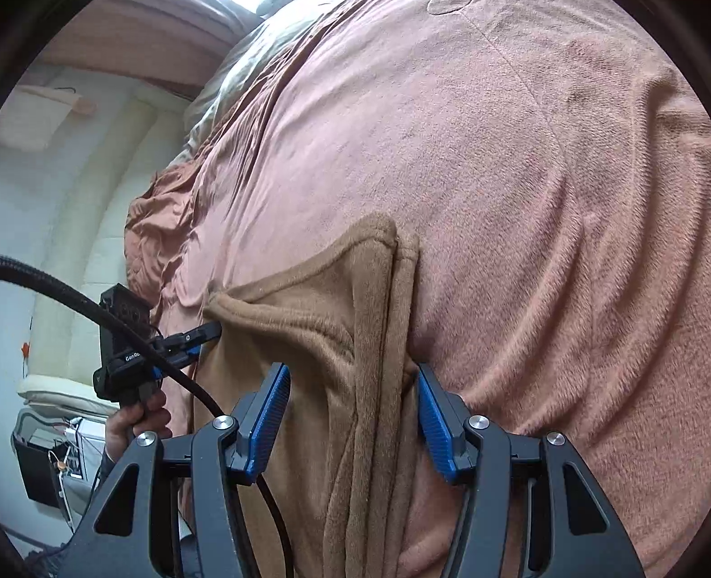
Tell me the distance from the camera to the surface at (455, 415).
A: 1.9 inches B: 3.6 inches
B: 3.6 inches
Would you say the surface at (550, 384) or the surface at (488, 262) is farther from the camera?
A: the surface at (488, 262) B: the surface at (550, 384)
A: the surface at (488, 262)
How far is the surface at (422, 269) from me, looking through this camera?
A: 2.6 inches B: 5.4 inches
B: 5.4 inches
